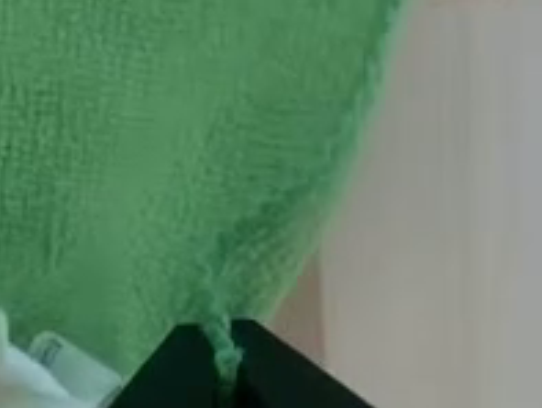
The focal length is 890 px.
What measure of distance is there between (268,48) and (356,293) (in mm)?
45

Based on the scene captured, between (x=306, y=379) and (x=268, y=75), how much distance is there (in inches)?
2.64

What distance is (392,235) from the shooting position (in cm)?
15.8

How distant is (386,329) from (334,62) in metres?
0.047

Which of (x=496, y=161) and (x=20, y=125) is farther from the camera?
(x=496, y=161)

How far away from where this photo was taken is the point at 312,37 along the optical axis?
0.482 ft

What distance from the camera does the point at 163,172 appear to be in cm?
13.9

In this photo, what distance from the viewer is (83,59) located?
135 mm

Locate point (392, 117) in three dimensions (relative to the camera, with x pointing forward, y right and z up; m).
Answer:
(0.156, 0.020, 0.015)

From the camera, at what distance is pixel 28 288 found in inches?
5.33

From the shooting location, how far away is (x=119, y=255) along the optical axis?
13.8 centimetres

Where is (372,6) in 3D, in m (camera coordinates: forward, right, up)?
(0.150, 0.016, 0.032)

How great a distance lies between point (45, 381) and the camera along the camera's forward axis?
0.450ft

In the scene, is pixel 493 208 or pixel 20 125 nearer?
pixel 20 125

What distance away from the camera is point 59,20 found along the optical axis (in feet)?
0.437

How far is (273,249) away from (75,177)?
0.034 m

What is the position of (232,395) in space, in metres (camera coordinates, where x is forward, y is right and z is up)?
(0.088, -0.004, -0.019)

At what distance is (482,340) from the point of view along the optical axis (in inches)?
6.55

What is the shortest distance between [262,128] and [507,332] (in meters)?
0.060
